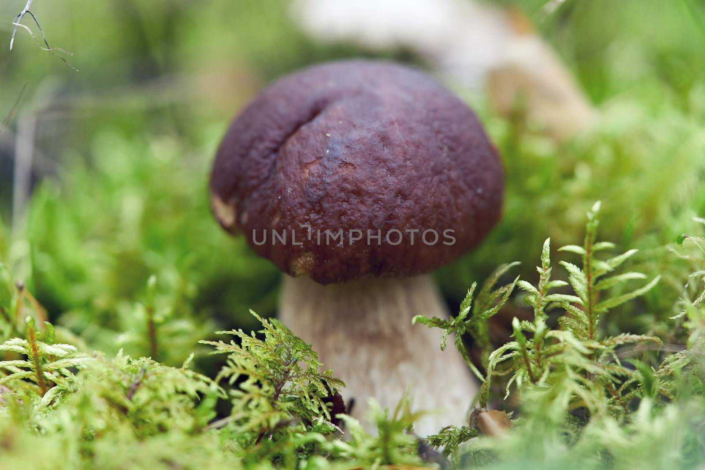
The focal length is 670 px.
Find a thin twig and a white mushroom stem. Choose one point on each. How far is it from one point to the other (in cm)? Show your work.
Thin twig: at (48, 49), depth ≈ 13.0 cm
White mushroom stem: at (382, 345), depth ≈ 15.5 cm
Offset in the image plane ≈ 9.1 cm
Depth offset = 15.5 - 13.0 = 2.5 cm
Total distance = sqrt(offset in the image plane^2 + depth offset^2) = sqrt(9.1^2 + 2.5^2) = 9.4 cm
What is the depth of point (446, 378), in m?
0.157
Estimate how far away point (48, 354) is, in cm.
13.4
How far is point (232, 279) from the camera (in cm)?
20.1
